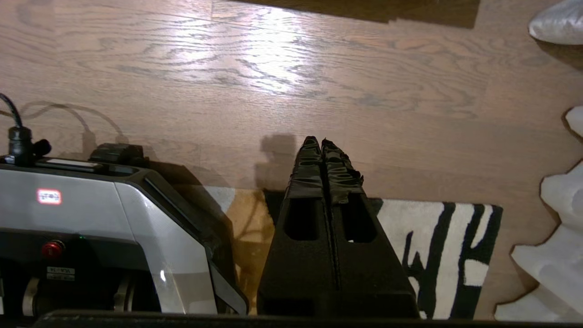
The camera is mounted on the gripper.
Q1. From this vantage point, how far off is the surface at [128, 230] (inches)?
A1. It's 17.2 inches away.

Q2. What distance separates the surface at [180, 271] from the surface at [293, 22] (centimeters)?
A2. approx 51.6 centimeters

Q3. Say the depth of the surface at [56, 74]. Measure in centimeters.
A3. I'd say 61.3 centimeters.

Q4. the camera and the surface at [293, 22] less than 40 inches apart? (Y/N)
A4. Y

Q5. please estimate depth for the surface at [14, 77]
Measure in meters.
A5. It's roughly 0.610 meters from the lens.

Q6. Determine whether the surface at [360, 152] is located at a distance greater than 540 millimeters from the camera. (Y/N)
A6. Y

